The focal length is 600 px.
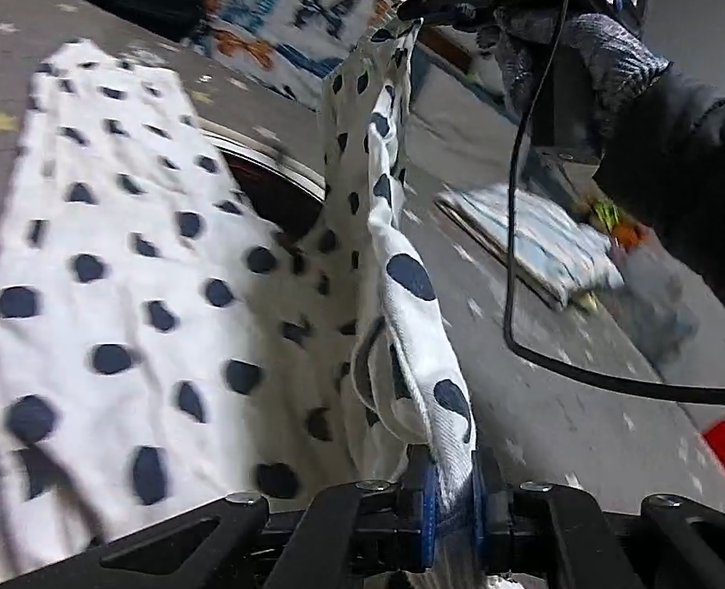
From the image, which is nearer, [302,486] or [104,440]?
[104,440]

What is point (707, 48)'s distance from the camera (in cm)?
217.3

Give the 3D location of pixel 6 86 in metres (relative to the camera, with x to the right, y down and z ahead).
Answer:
(-0.224, -0.127, 0.302)

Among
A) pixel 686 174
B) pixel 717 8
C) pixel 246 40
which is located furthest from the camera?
pixel 717 8

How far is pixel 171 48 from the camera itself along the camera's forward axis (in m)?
0.526

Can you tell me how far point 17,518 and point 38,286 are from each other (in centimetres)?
9.4

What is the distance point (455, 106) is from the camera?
2.235 meters

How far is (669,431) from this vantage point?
1.822ft

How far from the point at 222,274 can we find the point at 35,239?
96 millimetres

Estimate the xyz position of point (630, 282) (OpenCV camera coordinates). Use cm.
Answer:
(92.8, -4.8, 193.1)

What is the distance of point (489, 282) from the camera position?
55.3cm

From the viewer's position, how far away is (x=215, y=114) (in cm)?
46.6

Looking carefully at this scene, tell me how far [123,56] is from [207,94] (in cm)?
8.5

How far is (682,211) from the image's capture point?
299mm

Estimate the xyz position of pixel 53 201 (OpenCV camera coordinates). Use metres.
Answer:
(-0.144, -0.043, 0.247)

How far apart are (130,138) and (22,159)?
0.259 feet

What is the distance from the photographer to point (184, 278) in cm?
26.8

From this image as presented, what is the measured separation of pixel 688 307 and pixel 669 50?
129.5 cm

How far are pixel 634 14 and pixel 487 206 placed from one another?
13.97 inches

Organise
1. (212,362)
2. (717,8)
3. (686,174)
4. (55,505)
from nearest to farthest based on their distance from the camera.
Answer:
(55,505)
(212,362)
(686,174)
(717,8)

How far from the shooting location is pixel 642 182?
0.310 metres

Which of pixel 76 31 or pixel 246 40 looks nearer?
pixel 76 31

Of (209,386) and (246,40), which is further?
(246,40)
